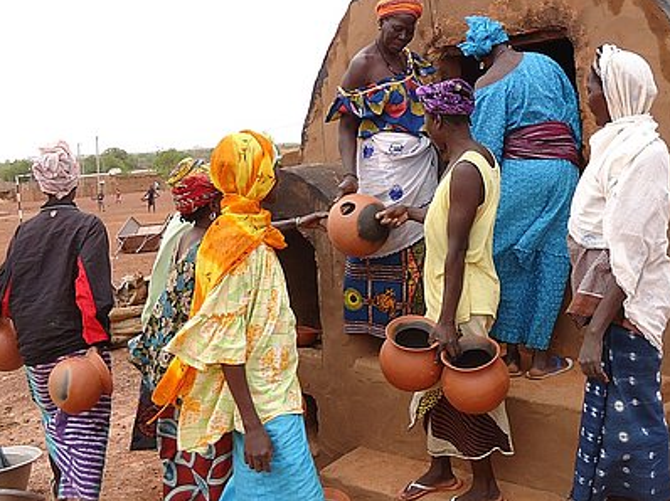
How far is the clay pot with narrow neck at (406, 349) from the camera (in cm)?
341.0
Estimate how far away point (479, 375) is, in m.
3.303
